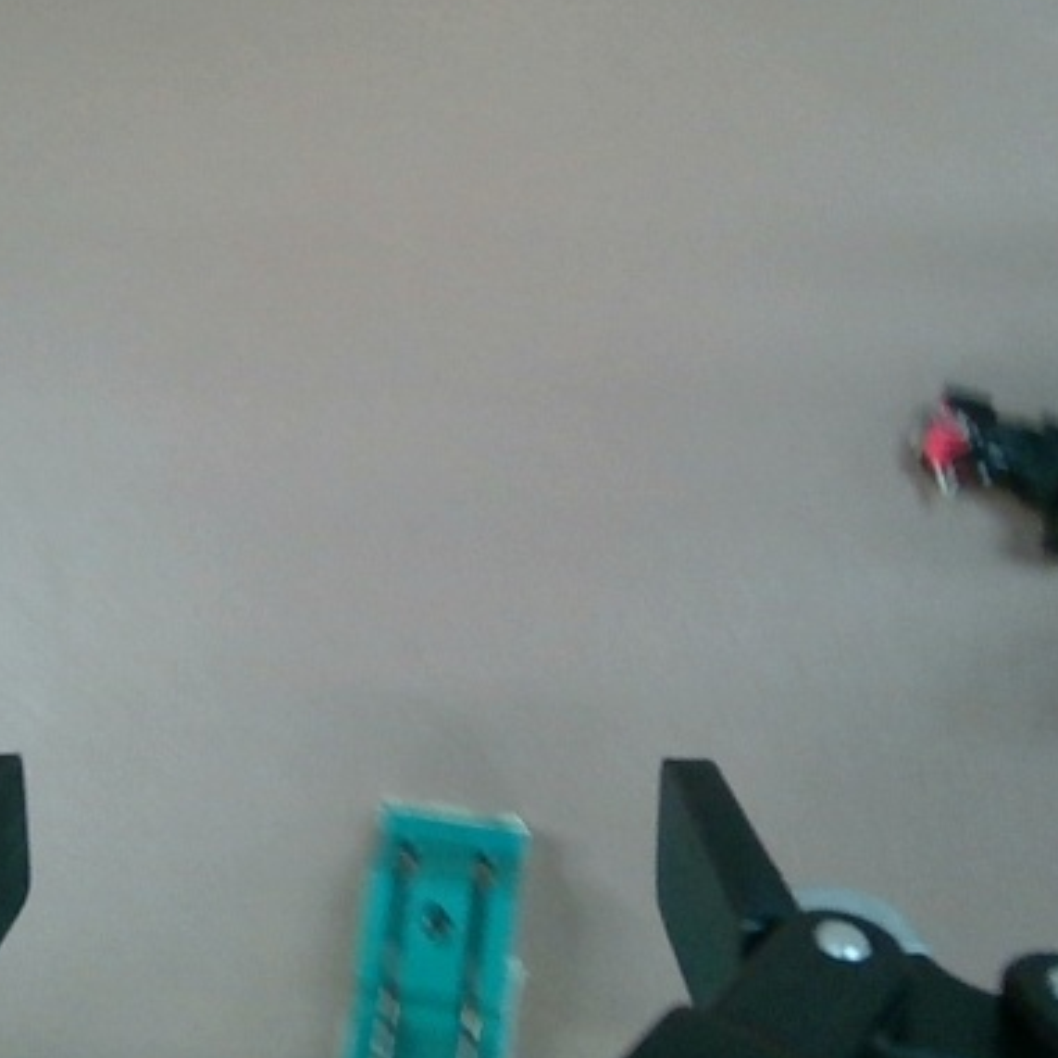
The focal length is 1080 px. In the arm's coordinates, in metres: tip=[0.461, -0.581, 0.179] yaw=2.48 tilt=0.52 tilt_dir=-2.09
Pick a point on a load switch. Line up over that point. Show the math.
Load switch: pixel (442, 948)
Going straight down, the gripper lands at: (417, 852)
Gap right in the picture ≈ 0.006 m
Gap up in the picture ≈ -0.024 m
Picture right, in the arm's axes = (cos(yaw), sin(yaw)) = (cos(2.48), sin(2.48)) = (-0.789, 0.614)
Picture up, in the arm's axes = (-sin(yaw), cos(yaw)) = (-0.614, -0.789)
Move = gap right × picture right + gap up × picture up = 0.006 × (-0.789, 0.614) + (-0.024) × (-0.614, -0.789) = (0.010, 0.023) m
Goal = tip + move = (0.461, -0.581) + (0.010, 0.023) = (0.471, -0.558) m
Length of the move = √(0.010² + 0.023²) = 0.025 m
Lined up before the move (within 0.02 m)? 0.025 ≥ 0.02, so no
